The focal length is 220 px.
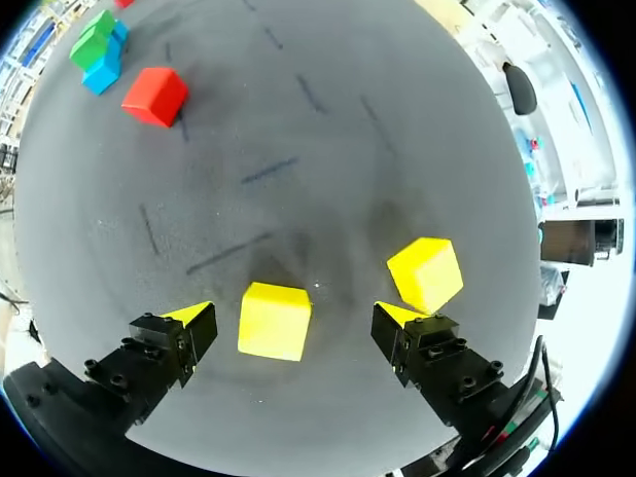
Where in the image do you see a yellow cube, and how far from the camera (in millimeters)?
(276, 319), 90 millimeters

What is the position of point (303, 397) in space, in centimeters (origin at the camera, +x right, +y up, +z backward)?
(-0.8, -11.7, -12.8)

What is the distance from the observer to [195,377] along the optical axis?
117mm

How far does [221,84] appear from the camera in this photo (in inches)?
4.25

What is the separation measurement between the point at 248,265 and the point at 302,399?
0.354 ft

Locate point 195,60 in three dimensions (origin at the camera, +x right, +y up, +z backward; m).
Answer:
(-0.091, 0.136, -0.103)

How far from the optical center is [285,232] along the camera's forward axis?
11.9 cm

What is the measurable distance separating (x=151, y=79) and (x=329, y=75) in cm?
11.7

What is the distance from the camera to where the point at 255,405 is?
0.406 feet

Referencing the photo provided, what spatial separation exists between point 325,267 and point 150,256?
11.2cm

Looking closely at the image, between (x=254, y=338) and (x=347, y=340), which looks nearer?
(x=254, y=338)

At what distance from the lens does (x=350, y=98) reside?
119 mm

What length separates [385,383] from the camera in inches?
5.32

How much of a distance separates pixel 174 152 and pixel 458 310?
23.3 centimetres

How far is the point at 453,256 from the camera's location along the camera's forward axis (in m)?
0.101

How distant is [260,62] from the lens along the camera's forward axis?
4.33 inches
